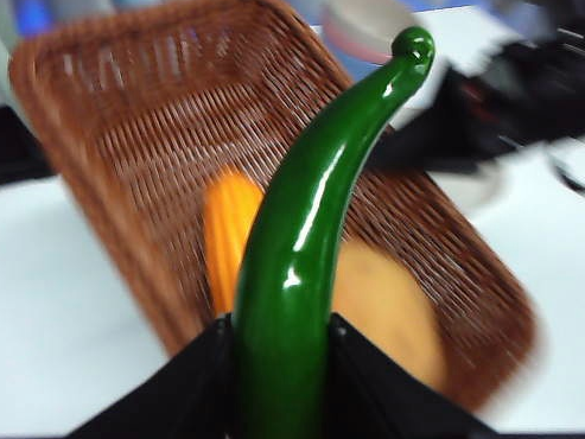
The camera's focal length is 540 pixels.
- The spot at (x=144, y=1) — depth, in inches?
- 20.5 in
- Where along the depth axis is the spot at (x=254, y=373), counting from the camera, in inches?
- 4.2 in
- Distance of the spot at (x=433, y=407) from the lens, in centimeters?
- 8.6 cm
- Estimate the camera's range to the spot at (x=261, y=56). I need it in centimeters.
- 40.7 cm
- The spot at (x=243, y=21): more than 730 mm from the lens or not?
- no
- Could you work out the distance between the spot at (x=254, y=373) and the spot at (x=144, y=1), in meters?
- 0.497 m
